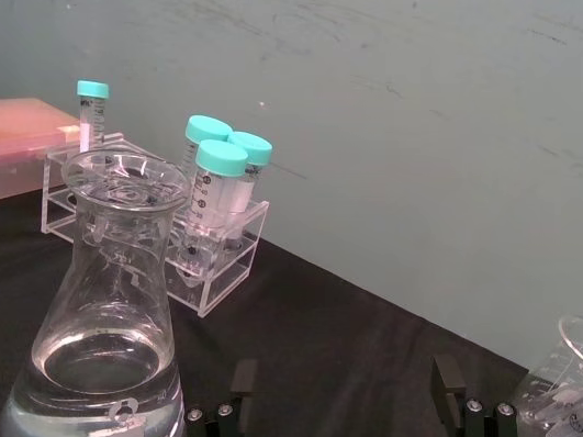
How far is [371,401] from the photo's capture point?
31.7 centimetres

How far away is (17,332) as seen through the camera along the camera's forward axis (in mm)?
278

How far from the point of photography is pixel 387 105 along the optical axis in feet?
2.075

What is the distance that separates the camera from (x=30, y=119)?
41.0cm

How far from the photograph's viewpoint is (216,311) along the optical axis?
344mm

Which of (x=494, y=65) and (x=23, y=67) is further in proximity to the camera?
(x=23, y=67)

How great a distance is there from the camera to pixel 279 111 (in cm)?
69.9

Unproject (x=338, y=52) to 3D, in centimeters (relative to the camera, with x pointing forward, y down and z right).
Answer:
(63.3, -24.6, 7.0)

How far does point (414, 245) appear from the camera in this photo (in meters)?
0.687

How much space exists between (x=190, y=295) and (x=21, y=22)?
790 mm

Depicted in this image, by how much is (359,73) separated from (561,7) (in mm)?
267

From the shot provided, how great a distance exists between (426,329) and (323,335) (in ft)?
0.353

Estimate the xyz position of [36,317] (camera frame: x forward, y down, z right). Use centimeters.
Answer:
(29.2, 6.5, -16.7)

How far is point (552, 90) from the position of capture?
546 millimetres

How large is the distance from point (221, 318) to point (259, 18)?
1.645ft

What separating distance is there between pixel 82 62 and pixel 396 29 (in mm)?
579

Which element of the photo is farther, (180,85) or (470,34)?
(180,85)

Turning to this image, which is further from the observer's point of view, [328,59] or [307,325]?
[328,59]

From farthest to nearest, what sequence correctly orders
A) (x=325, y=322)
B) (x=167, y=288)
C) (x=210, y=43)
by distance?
(x=210, y=43), (x=325, y=322), (x=167, y=288)

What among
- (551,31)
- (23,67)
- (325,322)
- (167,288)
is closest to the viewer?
(167,288)

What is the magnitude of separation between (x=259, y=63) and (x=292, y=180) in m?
0.195

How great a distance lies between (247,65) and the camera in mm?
694

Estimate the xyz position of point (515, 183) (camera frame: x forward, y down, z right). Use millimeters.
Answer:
(602, -50, 322)
